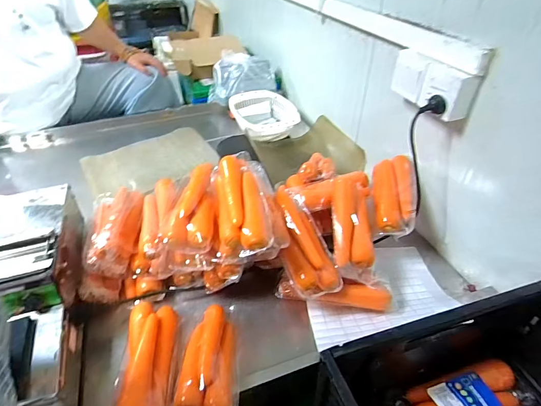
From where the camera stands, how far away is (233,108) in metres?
1.17

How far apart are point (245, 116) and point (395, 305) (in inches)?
31.89

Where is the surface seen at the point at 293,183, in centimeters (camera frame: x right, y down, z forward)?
(5.7, -5.2, 86.1)

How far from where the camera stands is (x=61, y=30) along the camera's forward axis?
1.07 m

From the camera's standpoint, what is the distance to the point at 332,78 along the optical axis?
3.522 feet

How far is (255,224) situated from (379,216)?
0.968ft

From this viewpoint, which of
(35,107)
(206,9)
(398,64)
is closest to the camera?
(398,64)

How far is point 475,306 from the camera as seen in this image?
1.593 feet

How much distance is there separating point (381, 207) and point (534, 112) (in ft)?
0.99

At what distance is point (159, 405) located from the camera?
52.6cm

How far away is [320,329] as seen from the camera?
0.65 m

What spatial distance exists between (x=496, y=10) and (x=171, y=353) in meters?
0.78

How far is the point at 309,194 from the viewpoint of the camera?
2.550ft

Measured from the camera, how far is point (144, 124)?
1.26 m

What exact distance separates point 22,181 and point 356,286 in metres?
1.16

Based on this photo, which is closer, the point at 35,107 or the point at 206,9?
the point at 35,107

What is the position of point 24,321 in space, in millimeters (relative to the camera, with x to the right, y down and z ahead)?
(-395, 188, 525)

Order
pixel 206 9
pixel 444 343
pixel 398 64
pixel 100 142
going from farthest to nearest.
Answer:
pixel 206 9 → pixel 100 142 → pixel 398 64 → pixel 444 343

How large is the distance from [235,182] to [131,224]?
26.3 centimetres

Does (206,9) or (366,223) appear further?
(206,9)

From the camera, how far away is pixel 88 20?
1.12 metres

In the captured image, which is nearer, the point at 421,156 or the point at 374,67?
the point at 421,156

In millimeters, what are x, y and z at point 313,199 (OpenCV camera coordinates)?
(94, -10, 763)
